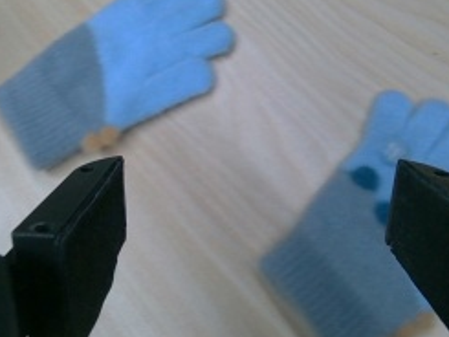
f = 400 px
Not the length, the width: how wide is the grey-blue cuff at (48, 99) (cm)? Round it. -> 5
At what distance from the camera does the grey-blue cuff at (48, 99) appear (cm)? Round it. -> 21
